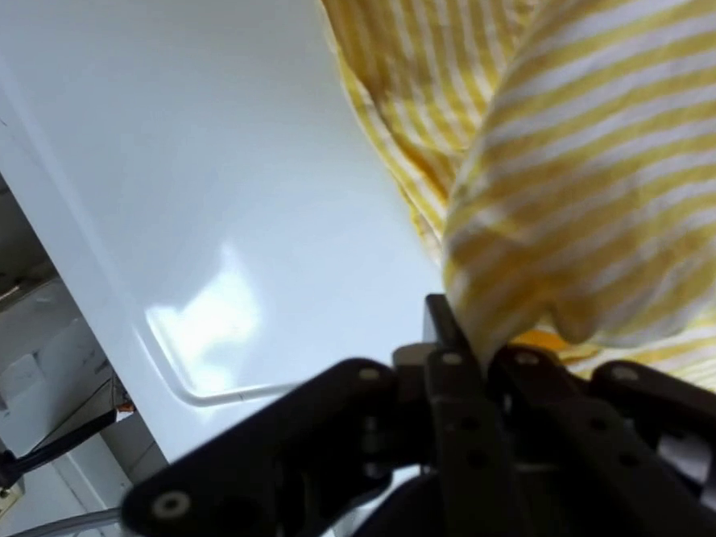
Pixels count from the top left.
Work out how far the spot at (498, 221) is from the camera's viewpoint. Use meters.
I'd estimate 0.150 m.

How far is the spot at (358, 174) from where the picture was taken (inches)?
The depth is 10.5 in.

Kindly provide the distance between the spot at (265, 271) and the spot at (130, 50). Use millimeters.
121 mm or so.

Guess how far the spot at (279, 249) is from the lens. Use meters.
Looks like 0.294 m.

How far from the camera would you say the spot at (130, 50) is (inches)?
It's roughly 10.6 in from the lens.

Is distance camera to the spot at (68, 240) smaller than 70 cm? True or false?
True

